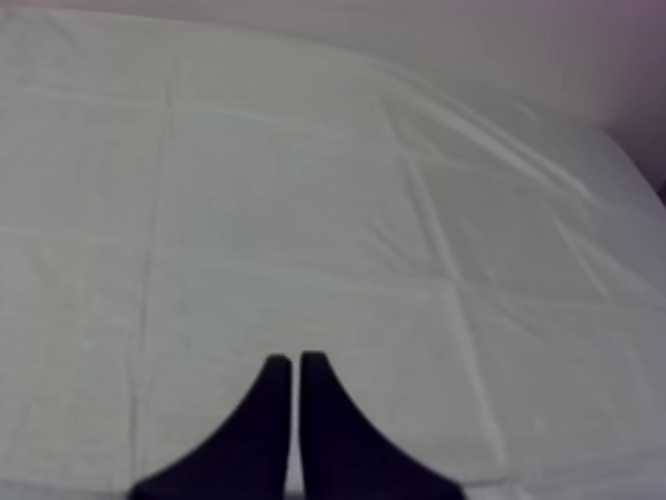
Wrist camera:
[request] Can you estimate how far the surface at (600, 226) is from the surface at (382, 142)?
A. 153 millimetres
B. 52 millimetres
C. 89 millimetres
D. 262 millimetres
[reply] D
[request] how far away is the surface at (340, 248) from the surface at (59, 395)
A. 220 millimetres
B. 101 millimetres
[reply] A
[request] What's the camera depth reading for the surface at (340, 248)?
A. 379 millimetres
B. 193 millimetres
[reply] A
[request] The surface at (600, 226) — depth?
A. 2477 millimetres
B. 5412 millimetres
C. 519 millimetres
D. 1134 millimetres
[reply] C
